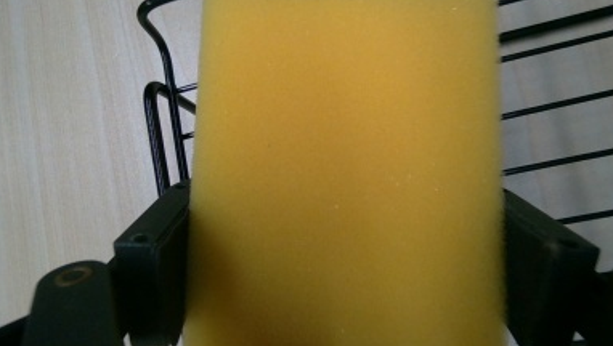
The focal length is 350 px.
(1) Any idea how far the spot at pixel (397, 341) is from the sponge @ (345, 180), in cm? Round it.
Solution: 3
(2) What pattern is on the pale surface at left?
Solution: It has a fine, light wood-grain pattern.
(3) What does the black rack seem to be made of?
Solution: Metal
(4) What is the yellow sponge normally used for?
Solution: Washing and wiping things
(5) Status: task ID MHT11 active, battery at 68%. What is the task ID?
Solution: The task ID is MHT11.
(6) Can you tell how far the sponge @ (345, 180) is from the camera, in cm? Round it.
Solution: 6
